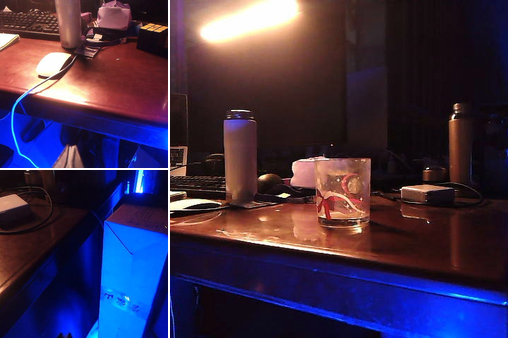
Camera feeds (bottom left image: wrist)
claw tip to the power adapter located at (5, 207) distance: 37.4 cm
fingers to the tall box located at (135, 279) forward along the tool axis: 24.1 cm
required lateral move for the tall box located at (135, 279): right
